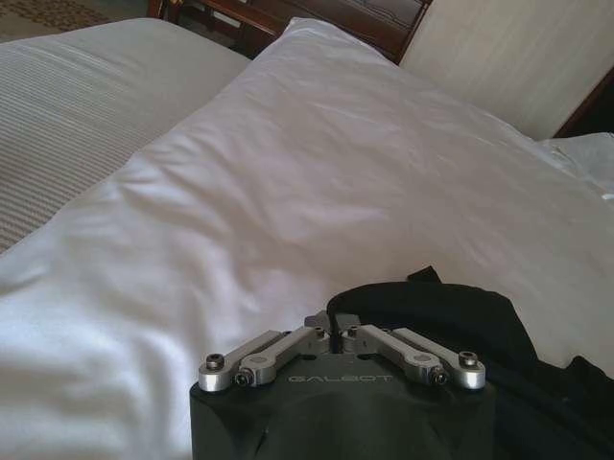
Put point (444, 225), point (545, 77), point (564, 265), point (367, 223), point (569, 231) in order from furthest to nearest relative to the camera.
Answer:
point (545, 77) > point (569, 231) > point (564, 265) > point (444, 225) > point (367, 223)

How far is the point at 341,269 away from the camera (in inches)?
12.74

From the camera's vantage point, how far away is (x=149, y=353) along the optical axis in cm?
20.0

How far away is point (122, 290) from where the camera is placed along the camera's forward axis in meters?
0.221

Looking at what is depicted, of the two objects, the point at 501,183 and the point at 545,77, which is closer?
the point at 501,183

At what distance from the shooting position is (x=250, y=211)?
0.339 metres

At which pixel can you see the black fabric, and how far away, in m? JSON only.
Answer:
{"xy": [422, 311], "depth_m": 0.275}

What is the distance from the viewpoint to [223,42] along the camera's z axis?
8.775 feet

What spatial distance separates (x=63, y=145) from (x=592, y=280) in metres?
0.805

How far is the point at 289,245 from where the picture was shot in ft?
1.062

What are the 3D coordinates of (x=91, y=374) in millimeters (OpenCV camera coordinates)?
(-103, 68, 180)

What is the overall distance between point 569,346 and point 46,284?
471mm

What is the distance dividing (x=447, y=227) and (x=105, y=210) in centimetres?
37.3

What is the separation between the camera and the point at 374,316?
269 millimetres

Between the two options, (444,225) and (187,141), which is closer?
(187,141)

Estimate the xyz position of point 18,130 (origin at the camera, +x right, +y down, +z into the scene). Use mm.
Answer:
(-425, -150, 555)

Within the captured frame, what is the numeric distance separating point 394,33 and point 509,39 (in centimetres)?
99.6

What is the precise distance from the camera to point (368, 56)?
1139 mm
